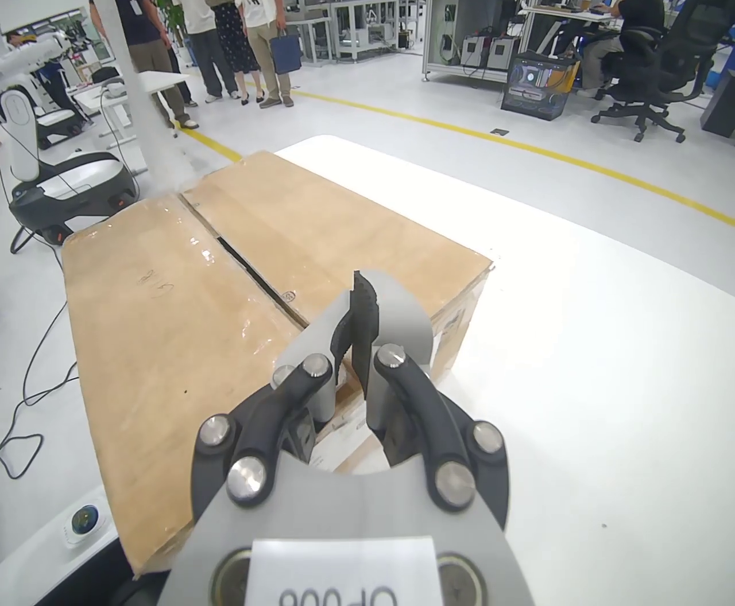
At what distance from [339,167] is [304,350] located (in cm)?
63.1

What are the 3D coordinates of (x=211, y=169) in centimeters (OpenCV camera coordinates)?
(-113.1, -98.4, 210.9)

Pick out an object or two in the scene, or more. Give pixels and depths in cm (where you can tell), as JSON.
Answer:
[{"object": "box", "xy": [321, 229], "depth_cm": 22.1}, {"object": "faint scrawl", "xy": [150, 279], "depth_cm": 20.6}, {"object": "white label", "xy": [342, 570]}]

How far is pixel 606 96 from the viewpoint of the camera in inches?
95.45

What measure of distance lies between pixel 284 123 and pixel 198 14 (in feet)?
5.90

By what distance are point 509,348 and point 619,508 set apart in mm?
167

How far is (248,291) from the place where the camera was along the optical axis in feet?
0.62

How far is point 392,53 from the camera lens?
160.03 inches

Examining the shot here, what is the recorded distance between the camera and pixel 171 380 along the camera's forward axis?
150 mm

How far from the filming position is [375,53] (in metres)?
4.01

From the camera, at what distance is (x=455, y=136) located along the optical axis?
6.793 feet

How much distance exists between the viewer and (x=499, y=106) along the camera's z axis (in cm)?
238.3

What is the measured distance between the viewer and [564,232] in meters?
0.43

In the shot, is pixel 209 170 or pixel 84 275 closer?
pixel 84 275

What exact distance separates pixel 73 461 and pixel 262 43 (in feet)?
11.31

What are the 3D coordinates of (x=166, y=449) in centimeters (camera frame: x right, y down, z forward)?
(-8.9, 7.3, 12.7)

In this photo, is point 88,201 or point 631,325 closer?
point 631,325

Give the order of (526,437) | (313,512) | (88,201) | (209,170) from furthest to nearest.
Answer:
(209,170), (88,201), (526,437), (313,512)
